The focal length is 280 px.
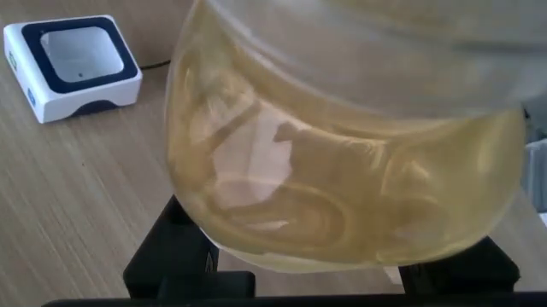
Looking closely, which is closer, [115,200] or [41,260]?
[41,260]

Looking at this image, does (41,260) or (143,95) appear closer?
(41,260)

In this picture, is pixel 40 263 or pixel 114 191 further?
pixel 114 191

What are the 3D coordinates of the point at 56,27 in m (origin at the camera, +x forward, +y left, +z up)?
(0.308, 0.239, 0.139)

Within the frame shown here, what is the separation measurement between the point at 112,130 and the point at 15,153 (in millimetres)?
98

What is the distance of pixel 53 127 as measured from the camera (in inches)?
12.84

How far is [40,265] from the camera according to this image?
279mm

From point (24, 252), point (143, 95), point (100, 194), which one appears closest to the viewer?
point (24, 252)

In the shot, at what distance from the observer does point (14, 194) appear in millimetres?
287

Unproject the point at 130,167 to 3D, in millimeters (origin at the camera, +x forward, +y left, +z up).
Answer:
(360, 184, -19)

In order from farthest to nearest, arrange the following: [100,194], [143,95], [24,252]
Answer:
[143,95] → [100,194] → [24,252]

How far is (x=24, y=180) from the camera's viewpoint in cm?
29.4

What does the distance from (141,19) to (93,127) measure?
0.688ft

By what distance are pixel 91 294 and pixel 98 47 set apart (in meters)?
0.273

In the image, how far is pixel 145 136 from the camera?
0.385 m

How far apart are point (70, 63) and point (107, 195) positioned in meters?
0.154

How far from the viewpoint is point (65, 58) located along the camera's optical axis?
30.4 centimetres

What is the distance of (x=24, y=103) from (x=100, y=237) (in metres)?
0.177

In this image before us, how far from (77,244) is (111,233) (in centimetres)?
3.3

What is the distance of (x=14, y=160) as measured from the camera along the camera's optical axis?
0.969 feet

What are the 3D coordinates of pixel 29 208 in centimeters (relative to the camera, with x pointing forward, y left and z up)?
(28.9, 25.3, -5.8)

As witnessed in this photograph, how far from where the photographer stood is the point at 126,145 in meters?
0.367

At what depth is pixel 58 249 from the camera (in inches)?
11.45
